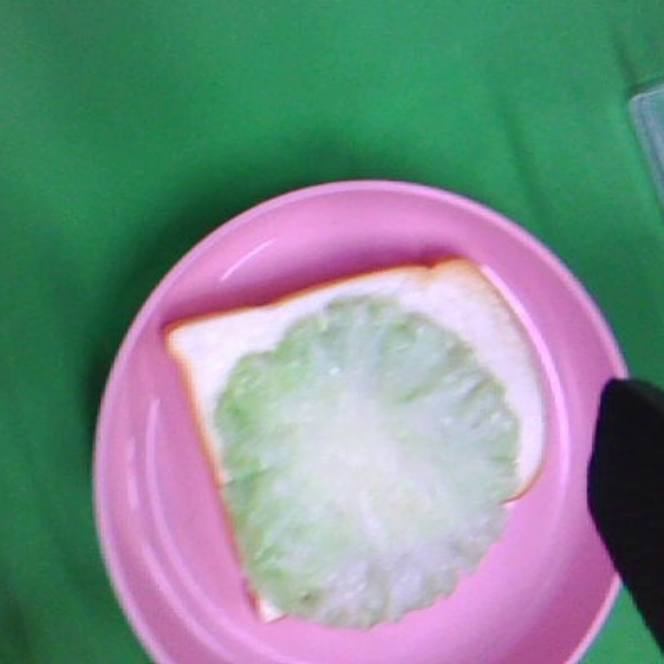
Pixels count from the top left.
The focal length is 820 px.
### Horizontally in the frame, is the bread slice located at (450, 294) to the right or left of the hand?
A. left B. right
B. right

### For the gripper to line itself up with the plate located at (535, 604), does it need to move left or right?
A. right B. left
A. right

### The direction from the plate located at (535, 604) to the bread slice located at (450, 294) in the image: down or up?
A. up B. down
A. up

